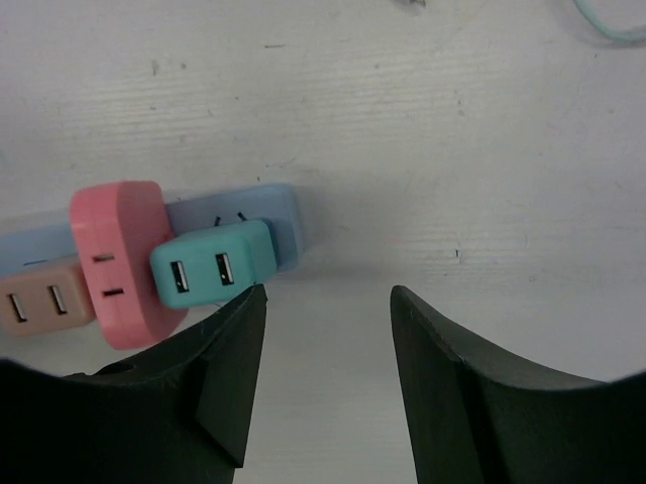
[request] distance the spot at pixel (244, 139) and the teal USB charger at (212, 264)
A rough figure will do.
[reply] 9 cm
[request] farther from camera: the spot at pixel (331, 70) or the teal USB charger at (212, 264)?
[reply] the spot at pixel (331, 70)
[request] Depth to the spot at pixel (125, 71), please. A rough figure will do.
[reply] 20 cm
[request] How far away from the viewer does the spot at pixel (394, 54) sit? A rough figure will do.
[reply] 19 cm
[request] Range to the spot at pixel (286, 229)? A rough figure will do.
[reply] 21 cm
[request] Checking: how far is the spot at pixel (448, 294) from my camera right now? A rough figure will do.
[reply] 22 cm
